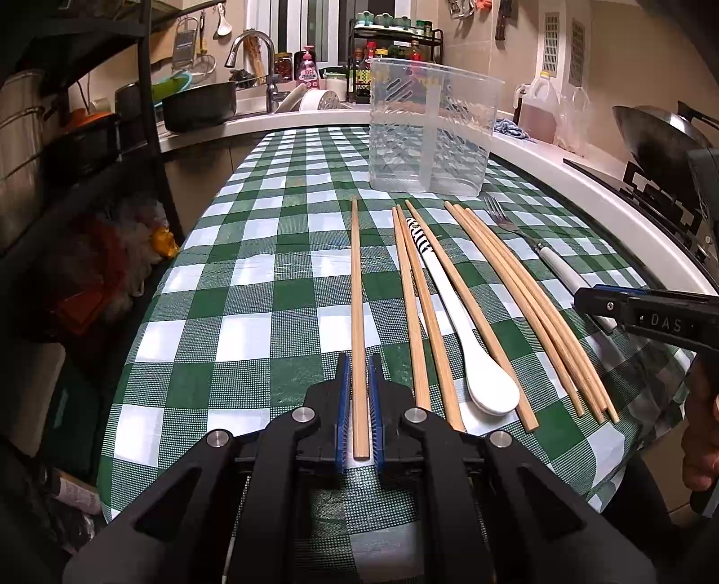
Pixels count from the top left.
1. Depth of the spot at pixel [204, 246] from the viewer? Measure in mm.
approx. 207 millimeters
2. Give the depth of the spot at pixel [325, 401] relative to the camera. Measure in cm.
approx. 8.4 centimeters
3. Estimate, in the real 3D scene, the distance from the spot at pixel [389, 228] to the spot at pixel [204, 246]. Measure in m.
approx. 0.160 meters
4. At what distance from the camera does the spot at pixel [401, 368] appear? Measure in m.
approx. 0.131 meters
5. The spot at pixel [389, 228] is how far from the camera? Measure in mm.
approx. 230 millimeters
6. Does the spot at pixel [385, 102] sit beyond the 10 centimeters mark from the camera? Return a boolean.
true
